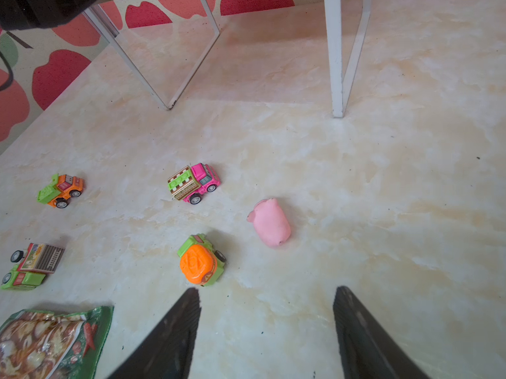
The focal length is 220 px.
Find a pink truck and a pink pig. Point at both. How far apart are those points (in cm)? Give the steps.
Pink truck: at (196, 180), depth ≈ 24.4 cm
Pink pig: at (268, 219), depth ≈ 19.9 cm
Difference in the image plane ≈ 8.6 cm
Depth difference = 24.4 − 19.9 = 4.5 cm
Straight-line distance = √(difference in the image plane² + depth difference²) = √(8.6² + 4.5²) = 9.7 cm
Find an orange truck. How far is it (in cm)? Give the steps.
Pixel: (64, 188)
Opposite edges: (56, 207), (64, 175)
Size in pixels = √((64 − 56)² + (207 − 175)²) = 33 px
True size ≈ 4.6 cm
Distance from the camera = focal length × true size / size in pixels = 220 × 4.6 / 33 = 30.7 cm
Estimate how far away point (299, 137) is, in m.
0.27
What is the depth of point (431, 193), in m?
0.19
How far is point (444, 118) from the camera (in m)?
0.22
